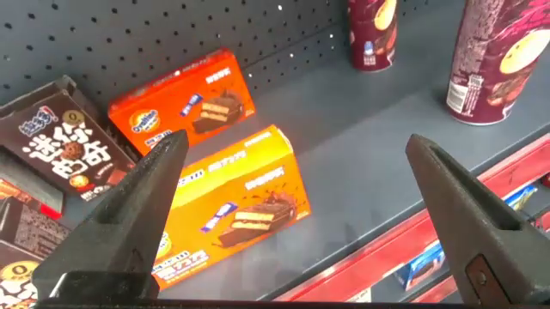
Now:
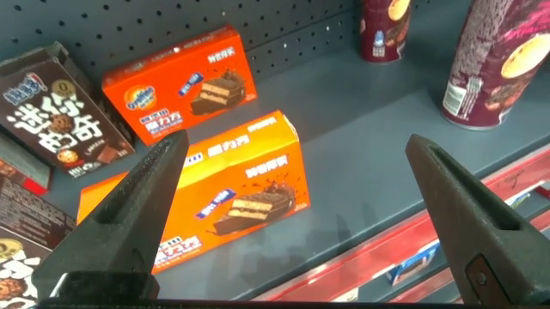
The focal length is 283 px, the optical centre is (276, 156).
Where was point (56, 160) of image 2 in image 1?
[68, 185]
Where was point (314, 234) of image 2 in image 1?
[317, 241]
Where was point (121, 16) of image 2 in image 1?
[123, 47]
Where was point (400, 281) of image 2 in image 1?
[415, 284]
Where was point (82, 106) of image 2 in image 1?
[90, 132]
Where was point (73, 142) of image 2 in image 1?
[84, 167]
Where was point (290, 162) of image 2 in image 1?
[287, 173]
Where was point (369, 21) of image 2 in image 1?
[358, 33]
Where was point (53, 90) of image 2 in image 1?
[64, 120]
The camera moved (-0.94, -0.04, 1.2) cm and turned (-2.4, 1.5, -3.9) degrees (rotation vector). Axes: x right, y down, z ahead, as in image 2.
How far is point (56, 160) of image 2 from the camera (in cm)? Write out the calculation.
Match in image 1: (68, 185)
Lens distortion: small
With the camera's turn undone = (68, 185) rotated by (2.4, -1.5, 3.9) degrees = (56, 159)
Parallax in y = 159 - 160 = -1 px, too small to triangulate
Depth ~ 34.5 cm
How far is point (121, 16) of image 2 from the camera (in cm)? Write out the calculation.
Match in image 1: (123, 47)
Lens distortion: small
With the camera's turn undone = (123, 47) rotated by (2.4, -1.5, 3.9) degrees = (119, 21)
Parallax in y = 21 - 16 = 5 px, too small to triangulate
Depth ~ 31.8 cm
